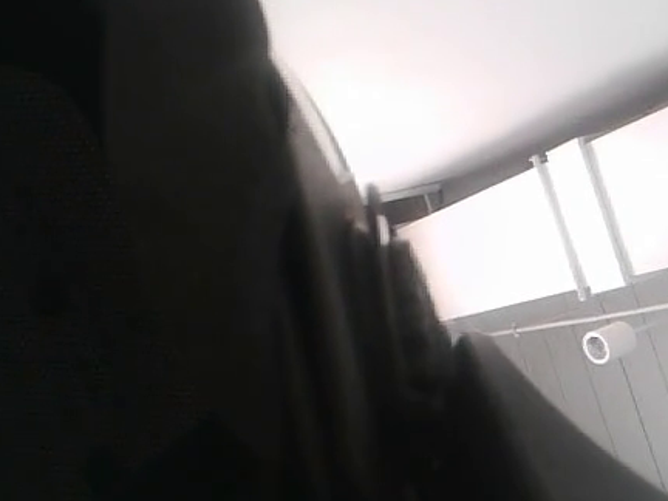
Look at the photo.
Prompt: Along the viewing direction, how far away is the spot at pixel (633, 172), in meters?
Response: 3.19

Prompt: Out of the spot at pixel (515, 251) and the spot at pixel (596, 192), which is closer in?
Response: spot at pixel (596, 192)

Prompt: Camera-to-spot at pixel (605, 147) range, in meters?
Response: 3.28

Prompt: Distance of the spot at pixel (630, 200) from the lens, in meters?
Response: 3.26

Prompt: At what distance from the camera does the spot at pixel (506, 197) appear, in meters?
Response: 3.82

